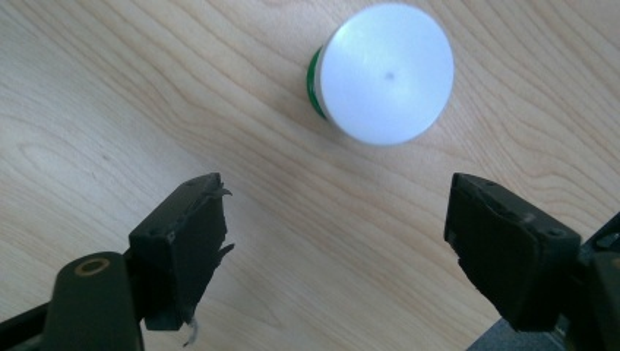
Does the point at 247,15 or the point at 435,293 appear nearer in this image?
the point at 247,15

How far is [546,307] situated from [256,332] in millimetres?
146

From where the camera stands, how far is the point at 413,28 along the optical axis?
0.088 meters

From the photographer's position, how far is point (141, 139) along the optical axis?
0.141 metres

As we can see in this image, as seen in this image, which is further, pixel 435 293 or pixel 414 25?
pixel 435 293

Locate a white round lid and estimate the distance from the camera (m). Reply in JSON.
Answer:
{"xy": [385, 72], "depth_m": 0.091}

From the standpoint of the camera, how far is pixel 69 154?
0.141 metres

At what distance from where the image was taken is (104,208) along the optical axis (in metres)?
0.148

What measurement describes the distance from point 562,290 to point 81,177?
0.576 ft

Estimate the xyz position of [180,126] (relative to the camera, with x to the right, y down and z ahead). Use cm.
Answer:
(-5.7, -2.2, 14.2)

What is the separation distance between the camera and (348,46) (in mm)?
88

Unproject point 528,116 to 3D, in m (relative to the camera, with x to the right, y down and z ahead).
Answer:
(0.107, -0.029, 0.154)

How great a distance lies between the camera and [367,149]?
152 millimetres

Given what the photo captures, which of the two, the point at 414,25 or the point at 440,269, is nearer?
the point at 414,25

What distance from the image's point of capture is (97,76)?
0.133m

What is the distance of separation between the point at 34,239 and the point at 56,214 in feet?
0.056

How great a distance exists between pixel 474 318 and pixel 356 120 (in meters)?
0.158

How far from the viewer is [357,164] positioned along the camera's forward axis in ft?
0.503
